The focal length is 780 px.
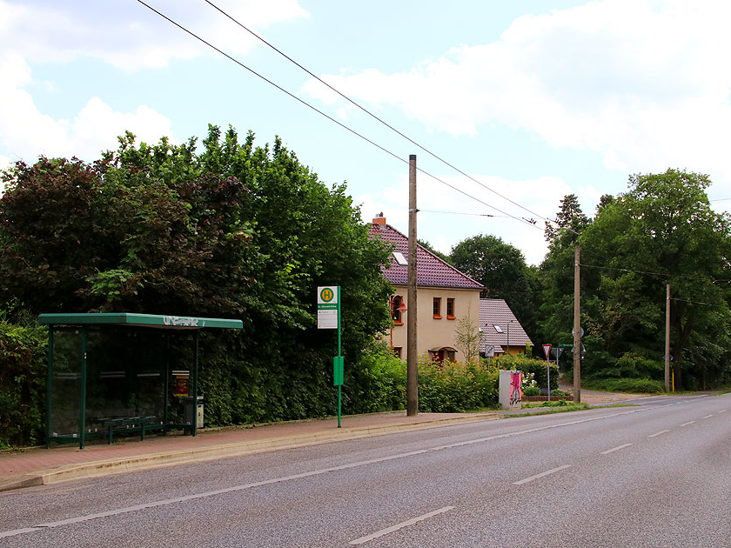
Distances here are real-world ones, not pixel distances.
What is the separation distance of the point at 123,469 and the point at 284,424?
8.02 m

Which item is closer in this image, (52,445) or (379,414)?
(52,445)

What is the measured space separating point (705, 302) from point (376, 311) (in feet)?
142

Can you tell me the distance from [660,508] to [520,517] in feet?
6.12

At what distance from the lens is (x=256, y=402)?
18976mm

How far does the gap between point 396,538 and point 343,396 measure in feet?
53.9

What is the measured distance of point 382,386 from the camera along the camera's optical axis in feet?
82.7

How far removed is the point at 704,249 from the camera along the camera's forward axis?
5852 cm

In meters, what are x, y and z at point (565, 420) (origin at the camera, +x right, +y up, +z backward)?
(6.40, -4.70, -24.71)

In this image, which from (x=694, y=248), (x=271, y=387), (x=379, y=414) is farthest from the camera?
(x=694, y=248)

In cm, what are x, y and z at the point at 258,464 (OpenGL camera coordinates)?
(-170, -305, -1241)

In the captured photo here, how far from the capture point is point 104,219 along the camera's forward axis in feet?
51.9

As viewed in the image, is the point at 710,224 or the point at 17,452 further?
the point at 710,224

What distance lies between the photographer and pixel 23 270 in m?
15.0

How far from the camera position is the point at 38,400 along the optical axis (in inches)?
538

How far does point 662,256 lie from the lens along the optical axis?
61216 millimetres

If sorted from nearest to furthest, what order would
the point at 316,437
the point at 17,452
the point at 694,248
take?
1. the point at 17,452
2. the point at 316,437
3. the point at 694,248

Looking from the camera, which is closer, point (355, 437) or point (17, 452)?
point (17, 452)

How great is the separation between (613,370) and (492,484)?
173 ft

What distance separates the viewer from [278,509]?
8.28 meters

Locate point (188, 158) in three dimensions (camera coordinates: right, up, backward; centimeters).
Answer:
(-453, 295, -1993)

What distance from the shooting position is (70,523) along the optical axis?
24.8ft

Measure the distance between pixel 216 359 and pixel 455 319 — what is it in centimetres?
3071
